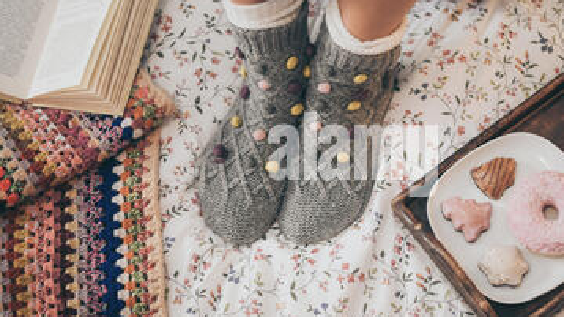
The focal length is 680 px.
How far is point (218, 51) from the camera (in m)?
0.830
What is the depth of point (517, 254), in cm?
69.5
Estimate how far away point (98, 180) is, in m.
0.768
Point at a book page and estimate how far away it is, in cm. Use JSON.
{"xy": [76, 26], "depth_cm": 77.8}
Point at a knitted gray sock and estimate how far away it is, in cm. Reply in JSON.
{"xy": [248, 134], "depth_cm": 76.0}
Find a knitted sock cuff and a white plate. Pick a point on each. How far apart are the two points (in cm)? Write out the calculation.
Knitted sock cuff: at (352, 57), depth ≈ 67.0 cm
White plate: at (498, 229), depth ≈ 72.1 cm
Offset across the image ≈ 23.4 cm
Depth offset = 72.1 − 67.0 = 5.1 cm
Distance = √(offset across the image² + depth offset²) = √(23.4² + 5.1²) = 23.9 cm
